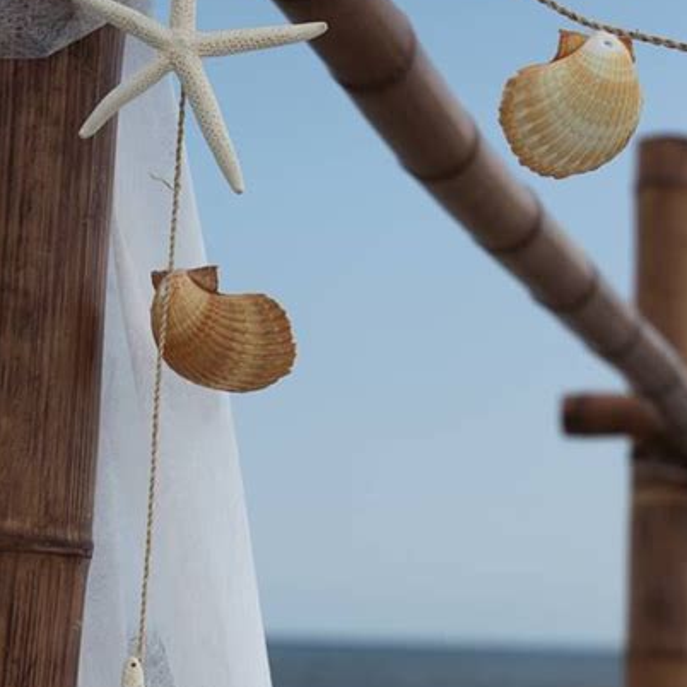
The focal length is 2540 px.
Query: Before the grasp: does the tan scallop shell at (573, 106) fit within a 1.2 inches grip aperture? True or false?
Result: false
Query: What would the starfish arm at (209, 118) measure tip to tip in inches? Digits only.
Result: 2.0
Query: How far are the tan scallop shell at (573, 106) and the starfish arm at (209, 118) from each other in inches? Digits only.
Result: 5.1
Query: need width of the starfish arm at (209, 118)
Answer in inches. Digits only.
Result: 0.3
